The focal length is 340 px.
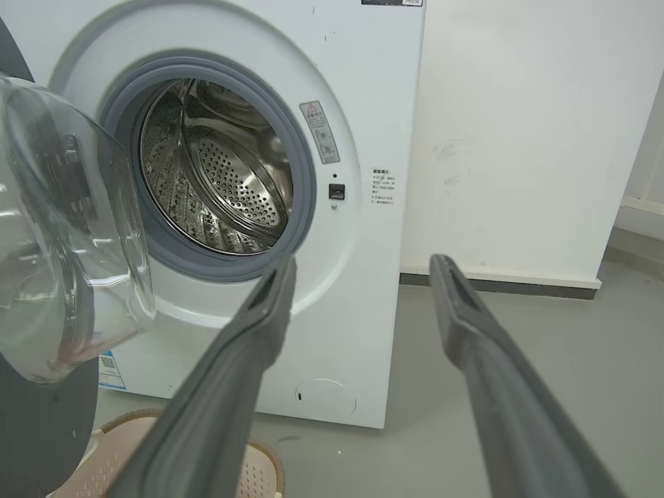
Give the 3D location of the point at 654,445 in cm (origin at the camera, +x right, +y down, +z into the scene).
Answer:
(63.9, 39.3, 61.0)

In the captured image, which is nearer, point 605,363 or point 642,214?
point 605,363

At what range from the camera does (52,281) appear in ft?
0.84

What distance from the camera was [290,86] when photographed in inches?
17.17

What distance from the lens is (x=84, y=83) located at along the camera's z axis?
0.49 metres

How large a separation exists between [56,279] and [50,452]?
0.12m

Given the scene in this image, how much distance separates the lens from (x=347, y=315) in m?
0.55

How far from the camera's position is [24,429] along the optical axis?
227 millimetres

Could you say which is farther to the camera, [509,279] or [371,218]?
[509,279]

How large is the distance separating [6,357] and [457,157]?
98.9cm

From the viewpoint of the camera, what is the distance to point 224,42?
428 millimetres

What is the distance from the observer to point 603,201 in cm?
93.9

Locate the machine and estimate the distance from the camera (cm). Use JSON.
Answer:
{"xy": [366, 104], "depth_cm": 41.1}

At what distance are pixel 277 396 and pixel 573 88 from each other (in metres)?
1.03

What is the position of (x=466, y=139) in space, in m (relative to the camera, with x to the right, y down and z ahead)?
(0.378, -0.310, 0.937)

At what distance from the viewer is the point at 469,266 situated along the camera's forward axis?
3.542 ft

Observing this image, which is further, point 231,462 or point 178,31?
point 178,31

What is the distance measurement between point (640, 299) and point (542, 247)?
0.42 meters
